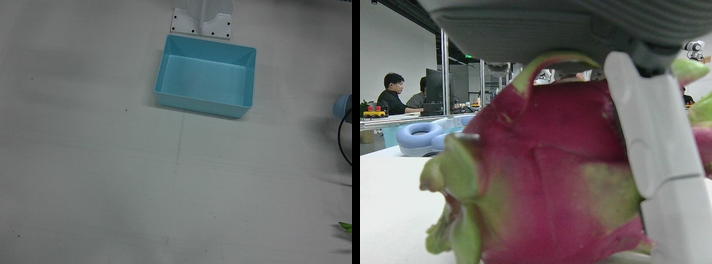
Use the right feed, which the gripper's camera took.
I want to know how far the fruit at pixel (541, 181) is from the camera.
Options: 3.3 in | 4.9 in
3.3 in

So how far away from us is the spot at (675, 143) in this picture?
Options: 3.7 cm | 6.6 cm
6.6 cm

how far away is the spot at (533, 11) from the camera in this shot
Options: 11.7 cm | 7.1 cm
7.1 cm

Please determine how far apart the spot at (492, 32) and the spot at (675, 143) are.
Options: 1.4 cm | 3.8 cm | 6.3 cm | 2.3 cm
6.3 cm

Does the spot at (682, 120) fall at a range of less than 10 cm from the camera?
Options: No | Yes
Yes

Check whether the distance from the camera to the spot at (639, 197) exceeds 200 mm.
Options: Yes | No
No

